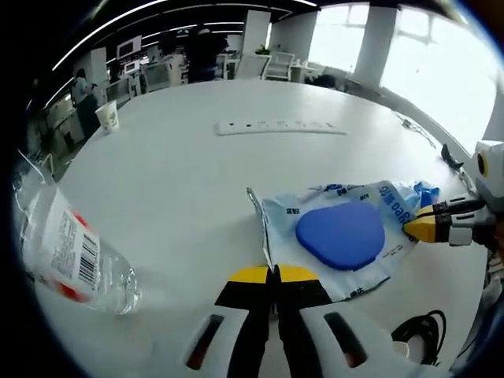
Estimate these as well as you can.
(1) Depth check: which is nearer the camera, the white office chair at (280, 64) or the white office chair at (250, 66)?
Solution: The white office chair at (250, 66).
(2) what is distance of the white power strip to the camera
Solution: Around 11.7 inches.
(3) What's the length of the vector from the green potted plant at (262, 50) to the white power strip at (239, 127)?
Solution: Around 131.8 inches.
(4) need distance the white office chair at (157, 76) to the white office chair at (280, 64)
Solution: Around 80.8 inches.
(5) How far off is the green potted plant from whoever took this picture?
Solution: Around 92.5 inches.
